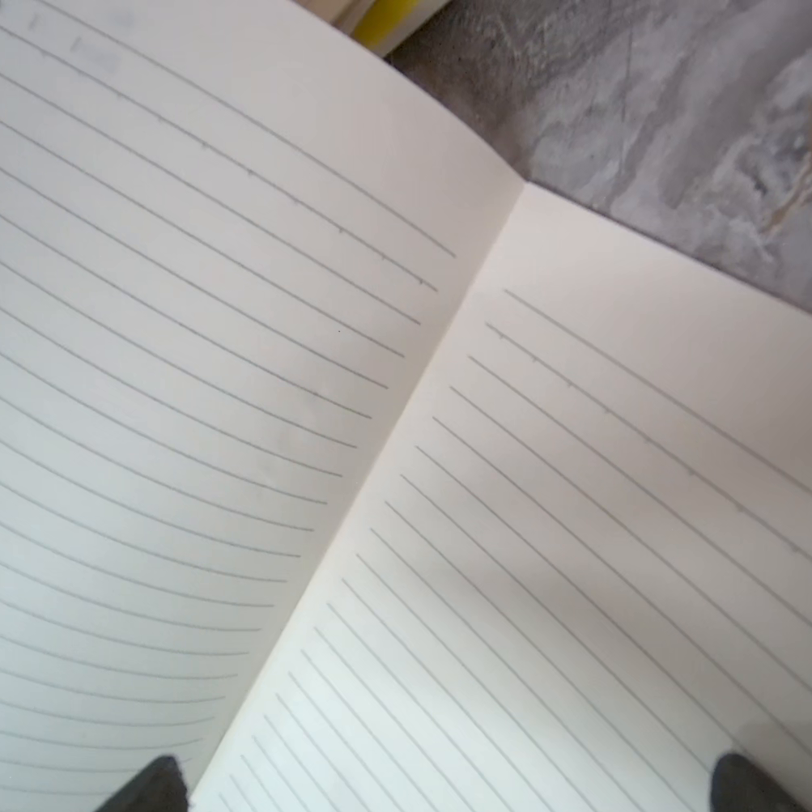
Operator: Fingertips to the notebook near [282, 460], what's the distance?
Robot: approx 80 millimeters
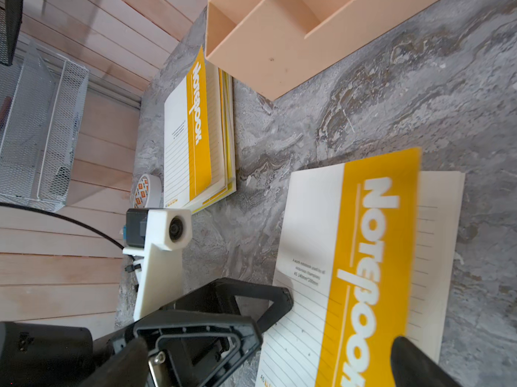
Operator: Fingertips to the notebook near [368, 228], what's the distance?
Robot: approx 135 millimeters
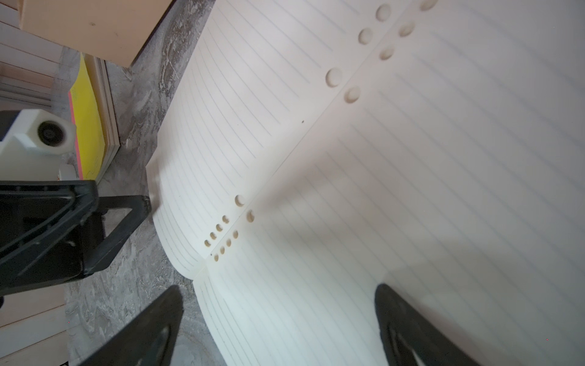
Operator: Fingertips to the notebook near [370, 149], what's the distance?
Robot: approx 78 millimeters
